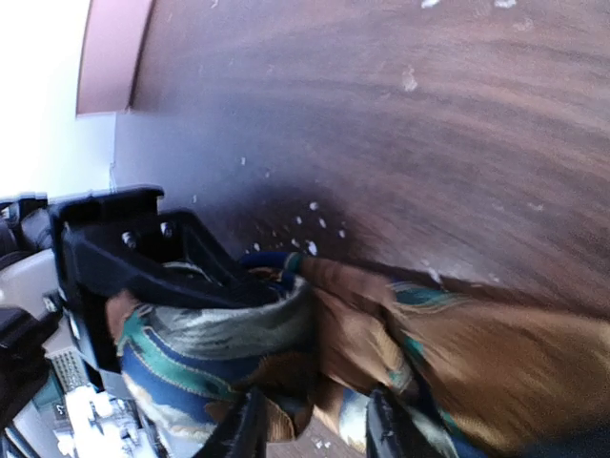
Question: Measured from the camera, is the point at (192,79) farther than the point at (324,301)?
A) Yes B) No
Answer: A

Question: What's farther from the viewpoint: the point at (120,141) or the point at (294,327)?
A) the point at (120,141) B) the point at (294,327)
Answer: A

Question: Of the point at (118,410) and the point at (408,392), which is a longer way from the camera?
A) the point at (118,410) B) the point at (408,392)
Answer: A

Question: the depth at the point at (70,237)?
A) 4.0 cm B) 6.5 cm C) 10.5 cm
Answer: C

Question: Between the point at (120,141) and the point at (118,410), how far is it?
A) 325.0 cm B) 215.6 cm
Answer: A

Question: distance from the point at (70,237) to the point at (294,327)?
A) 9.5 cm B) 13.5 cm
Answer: A

